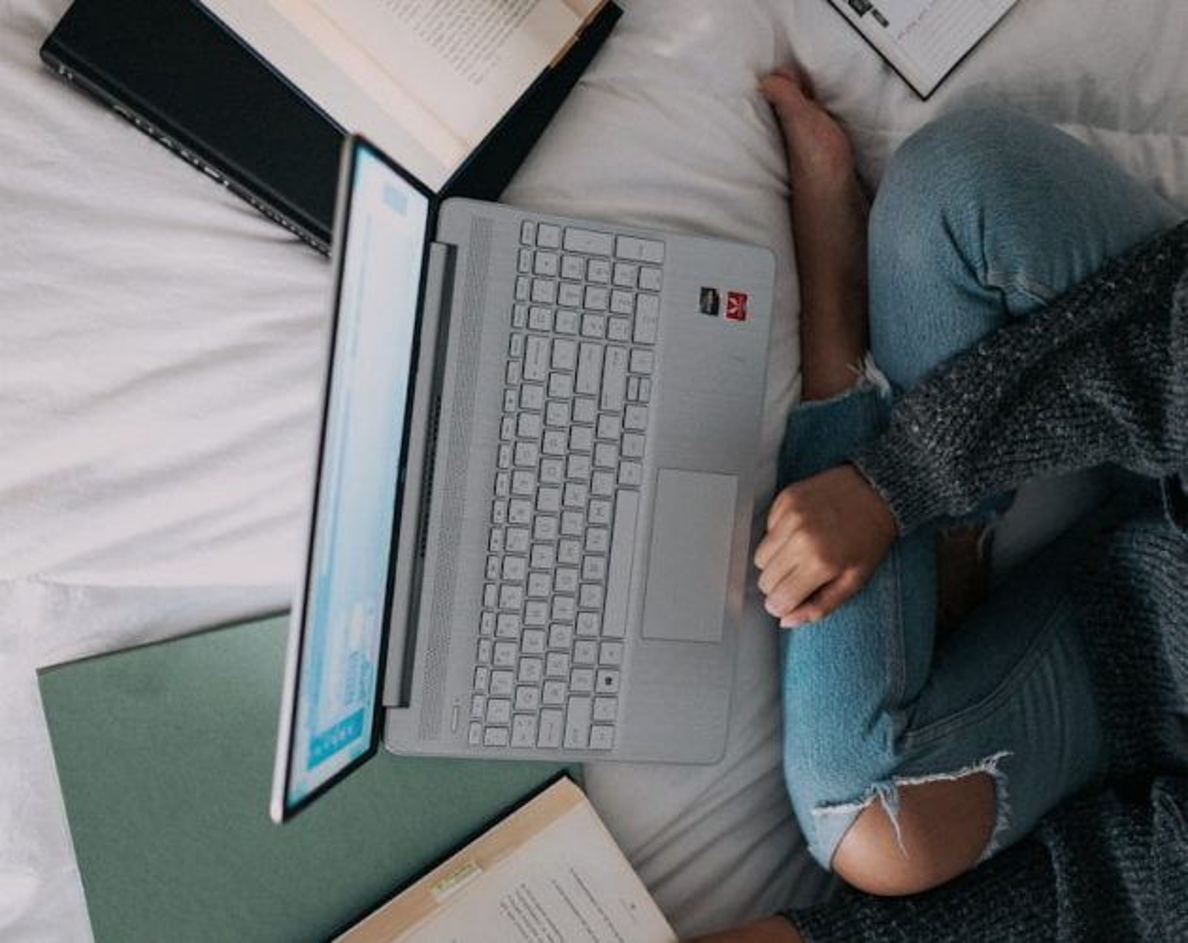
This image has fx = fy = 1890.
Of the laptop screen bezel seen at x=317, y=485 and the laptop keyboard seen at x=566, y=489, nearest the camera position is the laptop screen bezel.
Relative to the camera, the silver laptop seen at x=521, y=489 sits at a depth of 121 centimetres.
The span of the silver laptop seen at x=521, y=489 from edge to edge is 34 centimetres.
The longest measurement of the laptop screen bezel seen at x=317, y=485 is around 35 centimetres.
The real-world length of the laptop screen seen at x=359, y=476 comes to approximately 36 centimetres.
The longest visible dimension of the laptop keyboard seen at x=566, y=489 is 33 centimetres.
